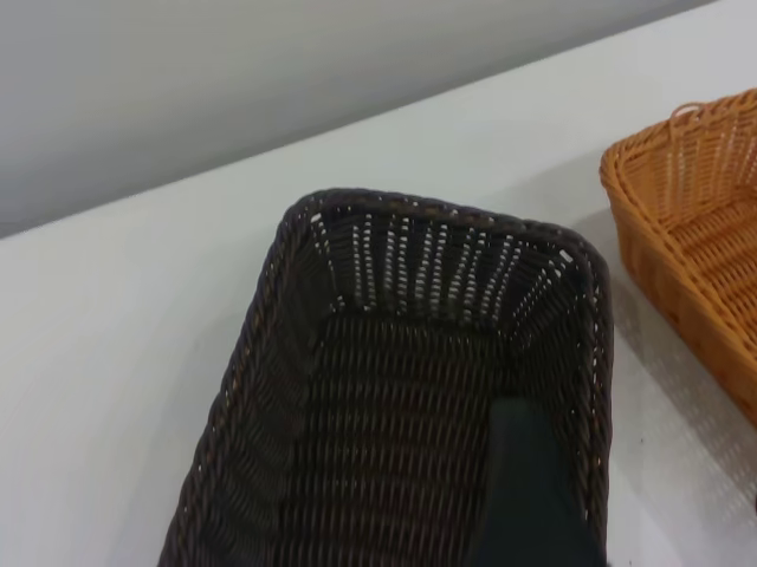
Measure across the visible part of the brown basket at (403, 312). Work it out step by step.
True span ≈ 21.2 cm
Edge pixels: (224, 378), (609, 378)
Span in the image = 609 - 224 = 385 px
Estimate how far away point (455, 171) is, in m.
0.630
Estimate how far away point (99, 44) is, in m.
0.557
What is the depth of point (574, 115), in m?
0.671
